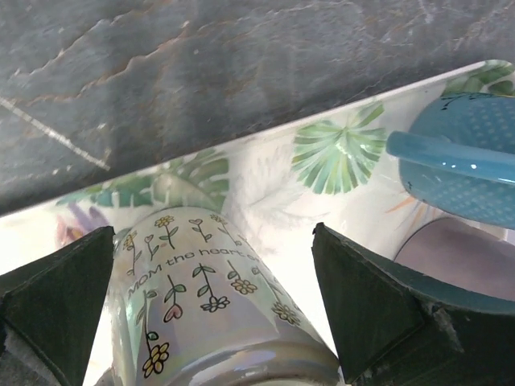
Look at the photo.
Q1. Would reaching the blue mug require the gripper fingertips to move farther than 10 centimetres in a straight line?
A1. Yes

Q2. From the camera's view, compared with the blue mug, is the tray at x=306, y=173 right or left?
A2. left

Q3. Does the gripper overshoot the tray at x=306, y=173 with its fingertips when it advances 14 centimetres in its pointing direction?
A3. Yes

